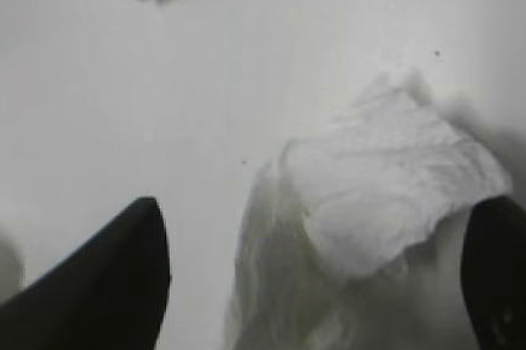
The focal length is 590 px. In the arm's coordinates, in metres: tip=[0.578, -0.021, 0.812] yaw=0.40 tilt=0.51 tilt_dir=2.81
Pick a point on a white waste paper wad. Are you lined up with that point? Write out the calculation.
White waste paper wad: at (350, 195)
Spot straight below the gripper: (360, 210)
Error right in the picture ~ -0.003 m
Error up in the picture ~ 0.003 m
Picture right, in the arm's axes = (cos(yaw), sin(yaw)) = (cos(0.40), sin(0.40)) = (0.921, 0.389)
Picture up, in the arm's axes = (-sin(yaw), cos(yaw)) = (-0.389, 0.921)
Move = error right * picture right + error up * picture up = -0.003 * (0.921, 0.389) + 0.003 * (-0.389, 0.921) = (-0.004, 0.002) m
New position = tip + move = (0.578, -0.021) + (-0.004, 0.002) = (0.574, -0.019) m
Distance to move = sqrt((-0.004)**2 + 0.002**2) = 0.004 m
Lined up (within 0.02 m)? 0.004 < 0.02, so yes
